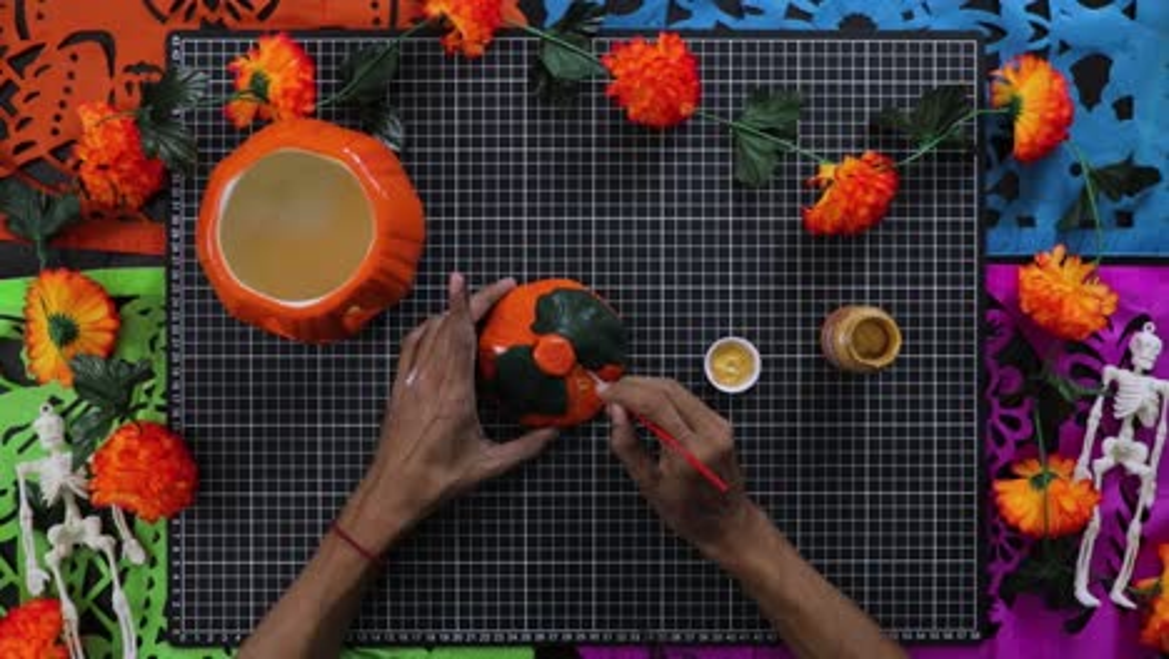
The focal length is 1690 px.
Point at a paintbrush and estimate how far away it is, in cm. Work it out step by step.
Position in the image: (675, 445)
Edge pixels: (590, 373), (725, 490)
Apparent size = sqrt((725 - 590)^2 + (490 - 373)^2) = 179 px
Real size ≈ 12.2 cm
Depth = focal length * real size / apparent size = 1690 * 12.2 / 179 = 115.2 cm
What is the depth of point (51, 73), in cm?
127.2
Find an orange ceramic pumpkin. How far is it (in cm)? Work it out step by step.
Position in the image: (310, 230)
Edge pixels: (198, 235), (423, 225)
Apparent size = sqrt((423 - 198)^2 + (235 - 225)^2) = 225 px
Real size ≈ 15.5 cm
Depth = focal length * real size / apparent size = 1690 * 15.5 / 225 = 116.4 cm
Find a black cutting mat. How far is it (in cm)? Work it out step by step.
Position in the image: (673, 303)
Edge pixels: (186, 430), (972, 295)
Apparent size = sqrt((972 - 186)^2 + (430 - 295)^2) = 798 px
Real size ≈ 58.9 cm
Depth = focal length * real size / apparent size = 1690 * 58.9 / 798 = 124.7 cm
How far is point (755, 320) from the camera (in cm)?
124.6
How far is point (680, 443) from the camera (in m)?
1.153
